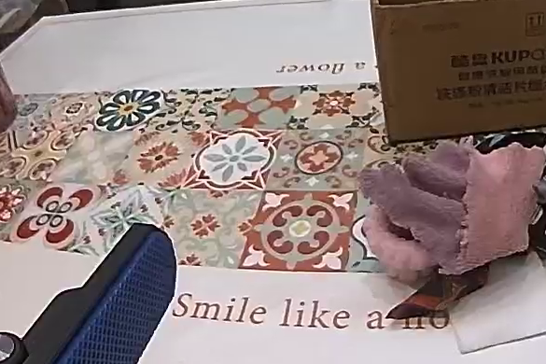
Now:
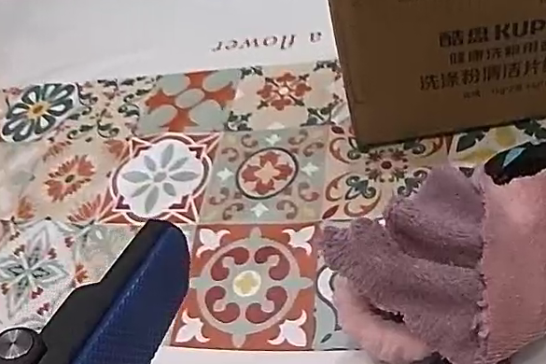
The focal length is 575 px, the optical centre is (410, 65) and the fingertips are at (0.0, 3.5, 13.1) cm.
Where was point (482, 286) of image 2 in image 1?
[465, 212]
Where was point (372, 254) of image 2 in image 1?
[393, 185]
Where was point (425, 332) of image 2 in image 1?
[425, 241]
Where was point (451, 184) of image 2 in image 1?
[450, 151]
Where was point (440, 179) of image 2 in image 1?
[443, 149]
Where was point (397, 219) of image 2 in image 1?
[410, 166]
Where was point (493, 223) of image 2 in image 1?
[475, 172]
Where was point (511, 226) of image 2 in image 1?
[488, 176]
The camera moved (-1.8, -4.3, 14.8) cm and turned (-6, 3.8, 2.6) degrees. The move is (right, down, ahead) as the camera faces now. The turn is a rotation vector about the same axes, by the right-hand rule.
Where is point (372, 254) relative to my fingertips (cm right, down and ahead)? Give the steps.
In image 1: (393, 185)
Lens distortion: small
With the camera's turn undone = (393, 185) rotated by (6, -3.8, -2.6) degrees = (359, 125)
Disparity in y = 125 - 254 = -129 px
Pixels from centre = 125 - 65 = 60 px
Depth = (focal length * move down - pixels from centre * move ahead) / disparity = (575 * (-4.3) - 60 * 14.8) / (-129) = (-2472.5 - 888) / (-129) = -3360.5 / (-129) = 26.1 cm
Right of the camera ≈ -1.8 cm
Down from the camera ≈ 8.9 cm
From the fingertips = (right, down, depth) - fingertips = (-1.8, 8.9, 26.1) - (0.0, 3.5, 13.1) = (-1.8, 5.4, 13.0) cm
Between the fingers? no
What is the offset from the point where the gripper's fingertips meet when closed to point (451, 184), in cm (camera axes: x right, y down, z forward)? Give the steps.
In image 1: (450, 151)
Lens distortion: small
With the camera's turn undone = (450, 151) rotated by (6, -3.8, -2.6) degrees = (414, 89)
Disparity in y = 89 - 184 = -95 px
Pixels from centre = 89 - 65 = 24 px
Depth = (focal length * move down - pixels from centre * move ahead) / disparity = (575 * (-4.3) - 24 * 14.8) / (-95) = (-2472.5 - 355.2) / (-95) = -2827.7 / (-95) = 29.8 cm
Right of the camera = (x - centre x) * depth / focal length = (451 - 410) * 29.8 / 575 = 2.1 cm
Down from the camera = (y - centre y) * depth / focal length = (184 - 65) * 29.8 / 575 = 6.2 cm
From the fingertips = (right, down, depth) - fingertips = (2.1, 6.2, 29.8) - (0.0, 3.5, 13.1) = (2.1, 2.7, 16.7) cm
Between the fingers? no
